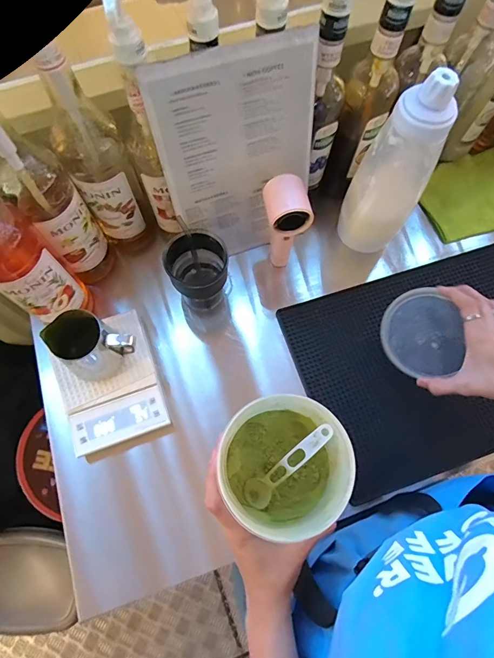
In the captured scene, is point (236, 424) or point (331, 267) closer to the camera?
point (236, 424)

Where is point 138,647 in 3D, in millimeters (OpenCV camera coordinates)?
(-314, 919, 1088)

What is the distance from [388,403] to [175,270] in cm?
39.8

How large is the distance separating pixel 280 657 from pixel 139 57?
0.58 m

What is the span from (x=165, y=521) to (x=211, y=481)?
95.2cm

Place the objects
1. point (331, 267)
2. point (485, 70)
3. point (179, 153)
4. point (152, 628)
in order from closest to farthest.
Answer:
point (179, 153) < point (485, 70) < point (331, 267) < point (152, 628)

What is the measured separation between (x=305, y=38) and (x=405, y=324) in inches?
14.63

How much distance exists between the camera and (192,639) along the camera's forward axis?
1089 mm

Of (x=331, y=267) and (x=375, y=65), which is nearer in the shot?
(x=375, y=65)

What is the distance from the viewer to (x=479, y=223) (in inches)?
25.79

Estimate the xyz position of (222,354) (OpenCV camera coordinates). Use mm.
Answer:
(-77, 81, 1209)

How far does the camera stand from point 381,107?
1.690ft

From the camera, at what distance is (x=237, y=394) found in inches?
48.02

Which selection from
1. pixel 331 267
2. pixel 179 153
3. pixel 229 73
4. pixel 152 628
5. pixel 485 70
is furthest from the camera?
pixel 152 628

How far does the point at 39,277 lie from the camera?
0.46m

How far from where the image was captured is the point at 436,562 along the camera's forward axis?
0.936ft

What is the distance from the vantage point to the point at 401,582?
0.27 m

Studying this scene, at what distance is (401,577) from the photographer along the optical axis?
0.887 ft

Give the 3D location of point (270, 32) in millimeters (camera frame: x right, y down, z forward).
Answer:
(25, -313, 397)

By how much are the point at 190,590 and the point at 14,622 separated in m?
0.47

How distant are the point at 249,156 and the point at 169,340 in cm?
85.0

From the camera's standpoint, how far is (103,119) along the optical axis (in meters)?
0.45

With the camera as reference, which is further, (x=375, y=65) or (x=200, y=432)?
(x=200, y=432)
